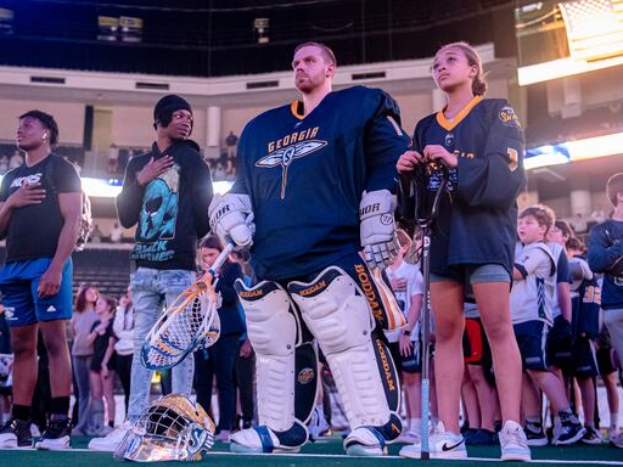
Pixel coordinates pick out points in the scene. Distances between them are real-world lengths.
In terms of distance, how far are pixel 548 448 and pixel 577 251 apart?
8.65 ft

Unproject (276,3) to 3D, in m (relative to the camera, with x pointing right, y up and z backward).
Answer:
(-1.47, 9.79, -31.18)

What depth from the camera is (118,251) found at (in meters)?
27.9

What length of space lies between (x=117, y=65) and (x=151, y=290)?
93.6ft

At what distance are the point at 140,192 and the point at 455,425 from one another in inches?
87.2

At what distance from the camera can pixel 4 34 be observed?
2929 cm

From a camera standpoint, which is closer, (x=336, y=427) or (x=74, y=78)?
(x=336, y=427)

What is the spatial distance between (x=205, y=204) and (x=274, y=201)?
3.57 feet

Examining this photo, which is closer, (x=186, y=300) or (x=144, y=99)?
(x=186, y=300)

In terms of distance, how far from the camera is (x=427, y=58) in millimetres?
28242

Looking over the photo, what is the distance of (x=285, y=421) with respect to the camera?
306 cm

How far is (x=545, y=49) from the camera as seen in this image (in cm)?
2329

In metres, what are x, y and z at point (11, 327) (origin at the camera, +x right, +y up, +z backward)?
(-1.74, -0.55, -4.30)

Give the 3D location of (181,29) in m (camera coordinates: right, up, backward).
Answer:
(-5.54, 8.72, -31.51)

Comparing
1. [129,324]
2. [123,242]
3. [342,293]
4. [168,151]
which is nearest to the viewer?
[342,293]

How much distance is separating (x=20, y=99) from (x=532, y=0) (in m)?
20.3

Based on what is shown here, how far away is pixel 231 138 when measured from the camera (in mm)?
30498

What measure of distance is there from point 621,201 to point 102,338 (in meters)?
5.98

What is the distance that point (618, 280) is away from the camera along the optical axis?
4693 mm

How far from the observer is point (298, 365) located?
3.17 m

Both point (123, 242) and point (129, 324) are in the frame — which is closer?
point (129, 324)

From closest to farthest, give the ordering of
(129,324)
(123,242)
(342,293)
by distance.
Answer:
(342,293), (129,324), (123,242)

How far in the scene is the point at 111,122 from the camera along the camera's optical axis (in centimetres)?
3192
